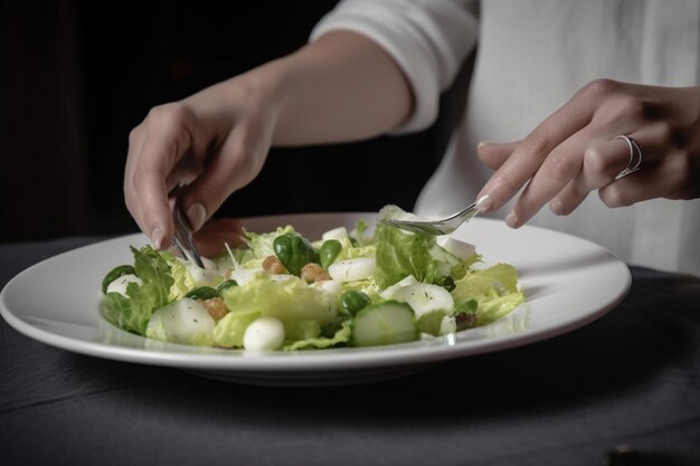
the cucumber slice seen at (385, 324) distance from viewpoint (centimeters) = 55.6
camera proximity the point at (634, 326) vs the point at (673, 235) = point at (634, 326)
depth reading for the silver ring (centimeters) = 66.2
